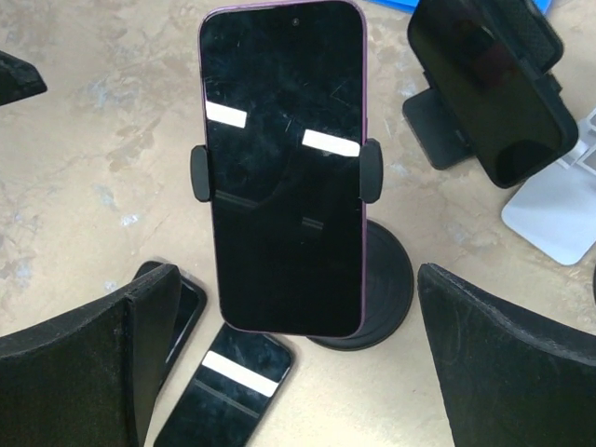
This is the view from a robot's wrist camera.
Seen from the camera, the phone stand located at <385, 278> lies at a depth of 33cm.
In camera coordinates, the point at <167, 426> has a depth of 35cm.
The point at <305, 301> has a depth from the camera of 19cm.
